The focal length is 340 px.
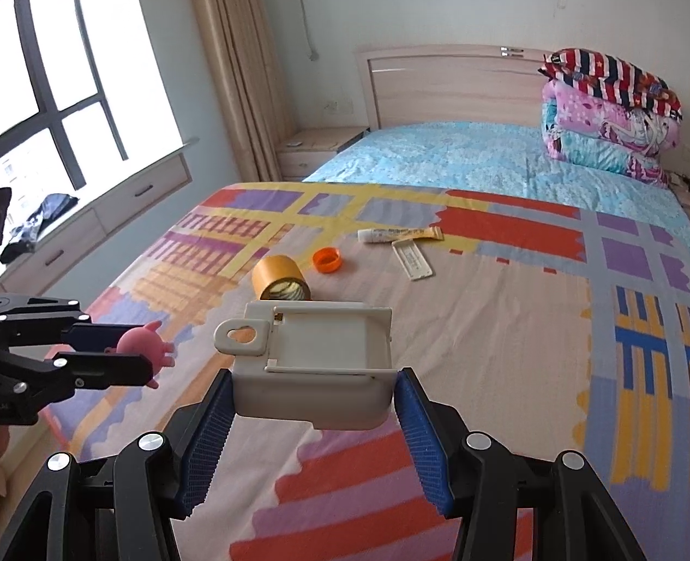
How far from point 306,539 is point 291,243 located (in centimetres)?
31.8

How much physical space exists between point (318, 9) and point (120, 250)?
1797 mm

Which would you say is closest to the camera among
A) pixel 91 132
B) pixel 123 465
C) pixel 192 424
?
pixel 123 465

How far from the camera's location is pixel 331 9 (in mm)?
1533

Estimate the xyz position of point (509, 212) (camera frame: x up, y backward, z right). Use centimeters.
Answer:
(8.4, -37.0, 20.1)

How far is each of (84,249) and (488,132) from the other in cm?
199.8

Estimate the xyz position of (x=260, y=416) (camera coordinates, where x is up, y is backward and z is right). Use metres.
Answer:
(-0.049, -0.111, -0.030)

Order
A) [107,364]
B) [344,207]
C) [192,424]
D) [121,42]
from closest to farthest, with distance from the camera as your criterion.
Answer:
[192,424] < [107,364] < [344,207] < [121,42]

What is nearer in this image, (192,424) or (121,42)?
(192,424)

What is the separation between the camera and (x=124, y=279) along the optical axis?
16.65 inches

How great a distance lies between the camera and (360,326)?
124 mm

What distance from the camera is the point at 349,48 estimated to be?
1.68m

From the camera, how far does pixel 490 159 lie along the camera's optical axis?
1.18 meters

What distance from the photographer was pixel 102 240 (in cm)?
123.1

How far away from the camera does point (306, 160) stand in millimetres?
1856

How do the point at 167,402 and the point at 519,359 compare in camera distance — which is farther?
the point at 167,402

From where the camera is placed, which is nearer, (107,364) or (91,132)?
(107,364)

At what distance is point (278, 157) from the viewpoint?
1.94 meters

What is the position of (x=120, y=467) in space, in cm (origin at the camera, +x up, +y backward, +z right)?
(-4.3, -5.5, -5.1)

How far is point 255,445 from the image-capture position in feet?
0.69

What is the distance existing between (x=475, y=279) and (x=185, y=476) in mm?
289

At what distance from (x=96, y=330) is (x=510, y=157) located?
4.610 ft

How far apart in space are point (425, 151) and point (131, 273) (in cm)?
127.3
